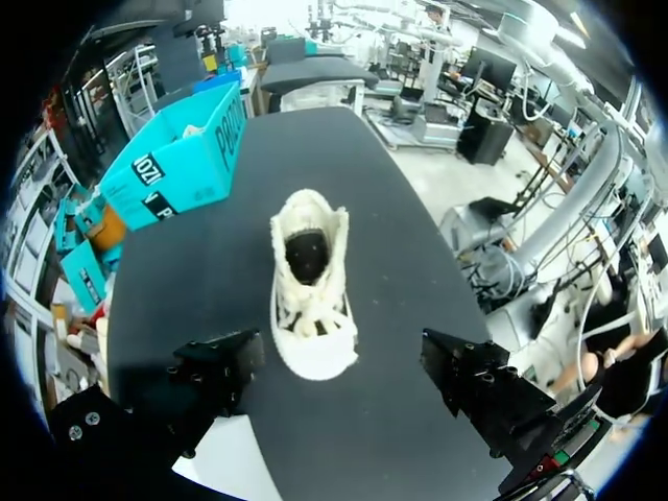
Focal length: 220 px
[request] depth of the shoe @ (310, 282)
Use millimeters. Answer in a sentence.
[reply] Seen from the camera, the shoe @ (310, 282) lies at a depth of 233 mm.
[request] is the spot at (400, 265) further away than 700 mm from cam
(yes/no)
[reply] no
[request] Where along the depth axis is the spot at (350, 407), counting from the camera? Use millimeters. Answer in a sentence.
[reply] Along the camera's viewing axis, the spot at (350, 407) is 223 mm out.
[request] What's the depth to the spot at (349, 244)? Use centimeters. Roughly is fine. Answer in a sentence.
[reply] Seen from the camera, the spot at (349, 244) lies at a depth of 34 cm.
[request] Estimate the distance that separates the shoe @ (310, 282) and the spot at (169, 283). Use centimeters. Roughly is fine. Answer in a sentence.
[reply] Between the shoe @ (310, 282) and the spot at (169, 283), the distance is 27 cm.
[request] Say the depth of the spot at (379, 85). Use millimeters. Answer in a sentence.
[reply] From where the picture was taken, the spot at (379, 85) is about 2309 mm away.
